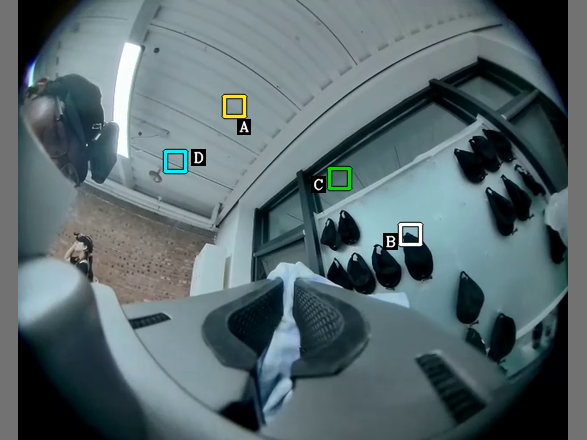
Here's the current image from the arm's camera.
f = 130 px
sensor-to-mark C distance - 1.2 m
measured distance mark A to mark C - 1.3 m
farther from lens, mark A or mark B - mark A
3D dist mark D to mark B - 2.6 m
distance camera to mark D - 1.4 m
